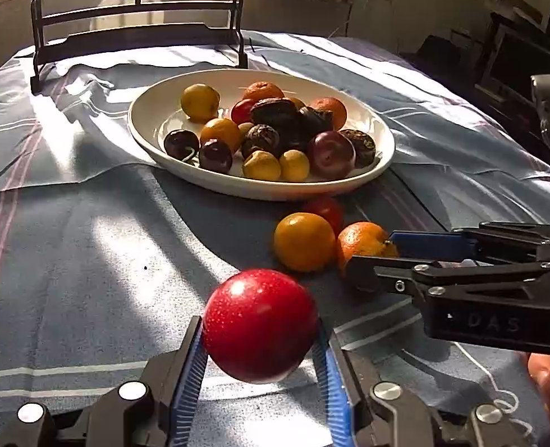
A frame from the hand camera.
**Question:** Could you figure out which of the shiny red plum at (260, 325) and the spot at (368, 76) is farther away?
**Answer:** The spot at (368, 76).

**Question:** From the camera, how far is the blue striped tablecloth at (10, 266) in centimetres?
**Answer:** 17.8 centimeters.

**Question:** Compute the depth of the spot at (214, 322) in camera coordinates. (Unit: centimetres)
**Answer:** 10.5 centimeters.

